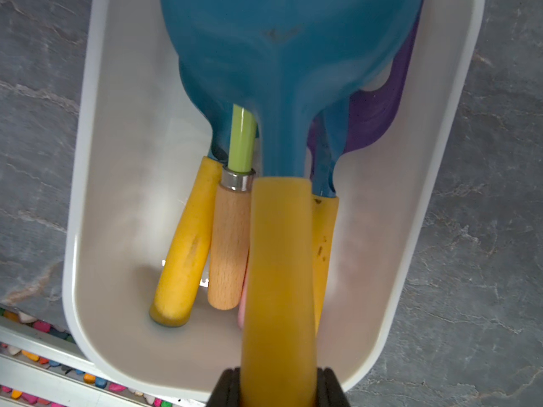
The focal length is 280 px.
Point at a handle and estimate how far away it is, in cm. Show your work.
Location: (180, 279)
Edge pixels: (165, 325), (217, 161)
Size in pixels = sqrt((217 - 165)^2 + (325 - 161)^2) = 172 px
True size ≈ 10.2 cm
Depth = focal length * true size / size in pixels = 280 * 10.2 / 172 = 16.6 cm
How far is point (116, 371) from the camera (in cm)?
13.9
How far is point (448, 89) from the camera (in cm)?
14.3
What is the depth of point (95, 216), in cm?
13.2
